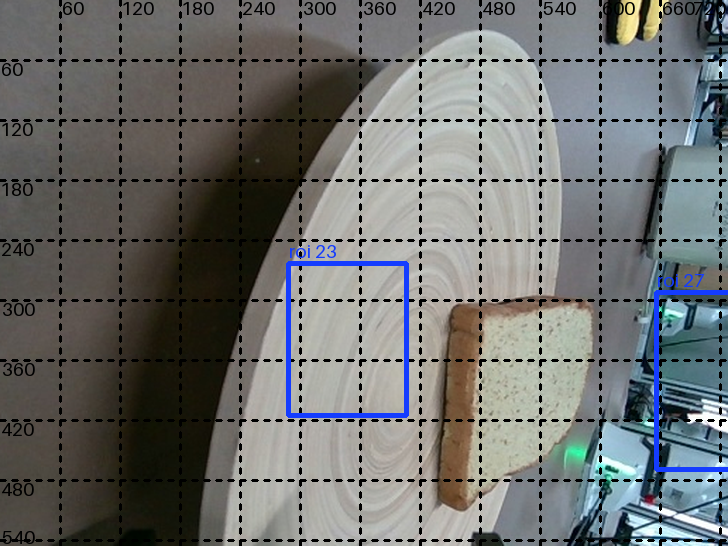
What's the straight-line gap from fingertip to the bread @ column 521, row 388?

19.7 centimetres

